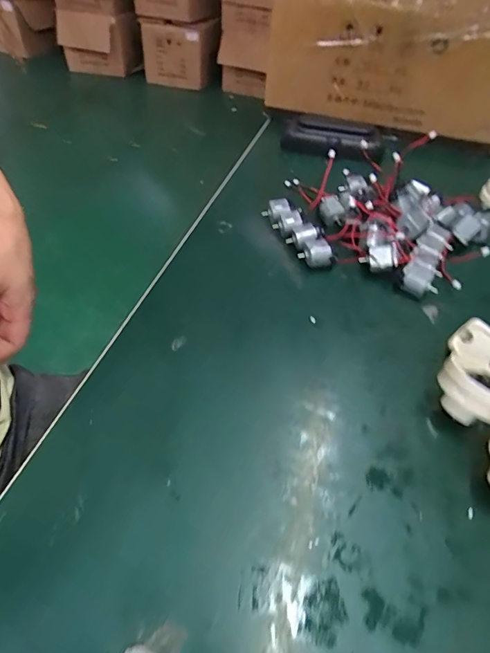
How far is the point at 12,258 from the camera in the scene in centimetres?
35.8

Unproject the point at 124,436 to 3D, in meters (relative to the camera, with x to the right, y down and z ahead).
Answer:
(-0.062, 0.057, 0.204)

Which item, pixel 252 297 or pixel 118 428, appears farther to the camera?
pixel 252 297

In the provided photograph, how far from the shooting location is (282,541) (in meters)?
0.174

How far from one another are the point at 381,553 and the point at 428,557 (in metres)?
0.021

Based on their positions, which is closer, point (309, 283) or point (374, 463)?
point (374, 463)

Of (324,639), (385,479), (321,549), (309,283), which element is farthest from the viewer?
(309,283)

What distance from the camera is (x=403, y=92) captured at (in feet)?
1.385

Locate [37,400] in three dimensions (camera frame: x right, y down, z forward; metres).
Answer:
(-0.199, 0.072, 0.382)

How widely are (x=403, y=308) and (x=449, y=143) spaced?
0.285m

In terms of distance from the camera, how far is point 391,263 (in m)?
0.290

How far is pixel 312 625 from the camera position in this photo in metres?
0.155

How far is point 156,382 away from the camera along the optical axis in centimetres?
22.9

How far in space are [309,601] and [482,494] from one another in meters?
0.101

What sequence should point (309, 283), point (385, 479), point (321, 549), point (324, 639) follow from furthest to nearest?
point (309, 283) > point (385, 479) > point (321, 549) > point (324, 639)

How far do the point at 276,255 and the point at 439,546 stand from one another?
0.701ft

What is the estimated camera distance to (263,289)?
0.929 ft

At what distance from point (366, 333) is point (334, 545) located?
0.134 metres

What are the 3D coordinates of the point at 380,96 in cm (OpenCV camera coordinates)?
(15.2, -25.9, 44.7)

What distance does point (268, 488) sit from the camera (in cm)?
19.0

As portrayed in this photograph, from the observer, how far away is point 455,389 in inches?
7.88

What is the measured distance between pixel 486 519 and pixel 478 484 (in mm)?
17

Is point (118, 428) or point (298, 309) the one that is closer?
point (118, 428)
